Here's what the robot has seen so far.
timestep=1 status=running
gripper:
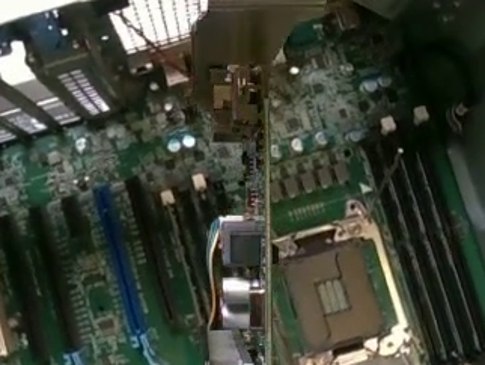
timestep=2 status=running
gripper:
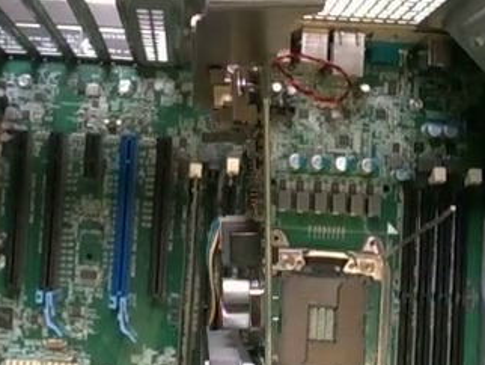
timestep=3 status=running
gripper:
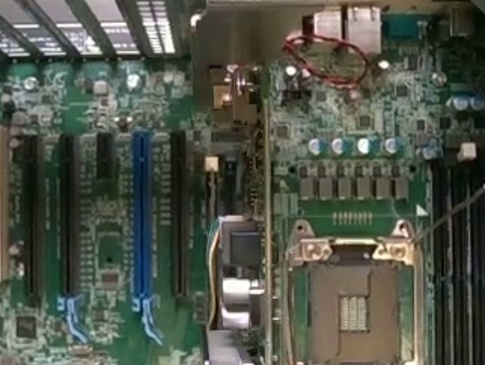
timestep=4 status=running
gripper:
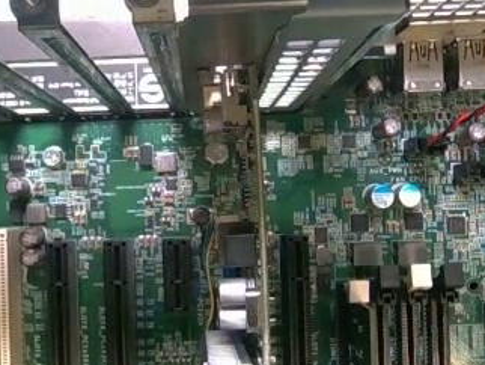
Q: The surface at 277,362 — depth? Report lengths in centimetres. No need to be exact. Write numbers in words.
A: Twenty-one centimetres
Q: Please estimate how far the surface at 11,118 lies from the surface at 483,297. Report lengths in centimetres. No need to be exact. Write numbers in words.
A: Eighteen centimetres
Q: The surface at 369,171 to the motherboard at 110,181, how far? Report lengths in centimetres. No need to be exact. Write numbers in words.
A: Nine centimetres
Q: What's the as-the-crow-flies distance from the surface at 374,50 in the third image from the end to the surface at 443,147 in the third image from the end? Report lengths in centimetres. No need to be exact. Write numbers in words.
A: Seven centimetres
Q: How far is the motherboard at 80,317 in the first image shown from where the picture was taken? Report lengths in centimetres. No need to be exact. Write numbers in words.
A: Thirty-five centimetres
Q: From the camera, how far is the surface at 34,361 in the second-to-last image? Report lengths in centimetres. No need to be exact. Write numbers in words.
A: Thirty-two centimetres
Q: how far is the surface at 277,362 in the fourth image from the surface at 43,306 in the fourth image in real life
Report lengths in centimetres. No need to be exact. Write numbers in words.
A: Nine centimetres
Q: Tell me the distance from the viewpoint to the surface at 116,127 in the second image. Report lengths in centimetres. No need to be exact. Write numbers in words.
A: Thirty-four centimetres
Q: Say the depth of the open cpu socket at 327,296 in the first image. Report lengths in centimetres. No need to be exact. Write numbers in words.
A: Thirty-six centimetres
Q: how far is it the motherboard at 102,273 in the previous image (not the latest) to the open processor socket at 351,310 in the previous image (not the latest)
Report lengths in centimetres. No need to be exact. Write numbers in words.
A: Fourteen centimetres
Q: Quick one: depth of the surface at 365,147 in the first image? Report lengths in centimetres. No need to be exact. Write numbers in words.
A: Thirty-seven centimetres
